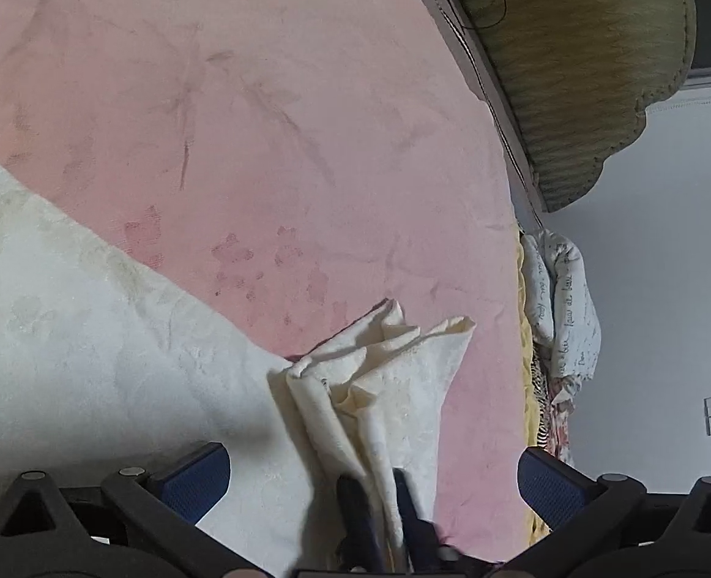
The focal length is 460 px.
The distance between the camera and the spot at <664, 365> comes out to 1.58 m.
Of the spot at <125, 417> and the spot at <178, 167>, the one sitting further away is the spot at <178, 167>.
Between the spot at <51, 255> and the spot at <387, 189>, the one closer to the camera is the spot at <51, 255>.
